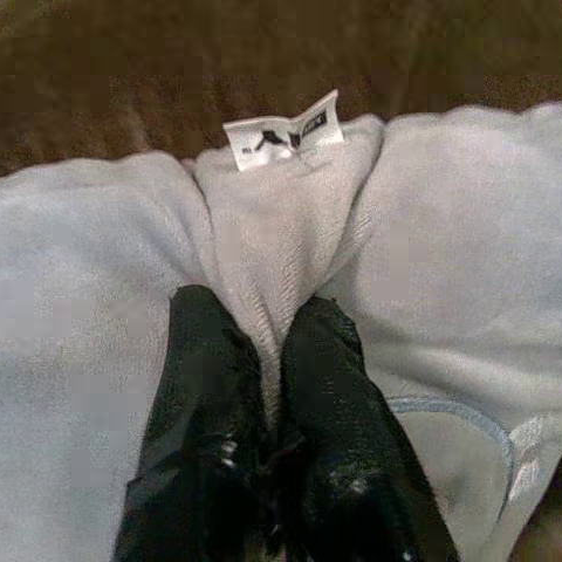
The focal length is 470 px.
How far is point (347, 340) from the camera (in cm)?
7.4
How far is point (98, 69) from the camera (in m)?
0.379
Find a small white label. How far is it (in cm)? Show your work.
Pixel: (286, 131)
Edges: (230, 148), (337, 116)
Span in pixels = sqrt((337 - 230)**2 + (148 - 116)**2) = 112 px
Actual span ~ 3.3 cm
Distance from the camera = focal length * actual span / span in pixels = 470 * 3.3 / 112 = 13.8 cm
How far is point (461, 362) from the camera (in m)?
0.106
